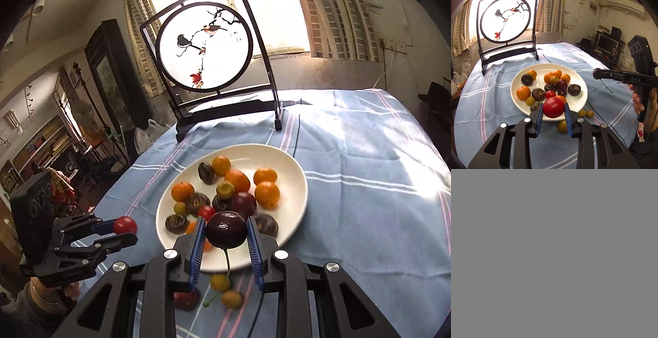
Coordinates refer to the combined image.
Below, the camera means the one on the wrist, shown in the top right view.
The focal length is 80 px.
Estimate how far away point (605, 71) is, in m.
0.141
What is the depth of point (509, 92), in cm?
25.1
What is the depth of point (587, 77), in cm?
36.9
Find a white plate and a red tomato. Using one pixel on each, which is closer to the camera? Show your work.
White plate: pixel (581, 83), depth: about 28.2 cm
Red tomato: pixel (553, 107), depth: about 10.6 cm
Compare the depths: 10.6 < 28.2
Closer to the camera: red tomato
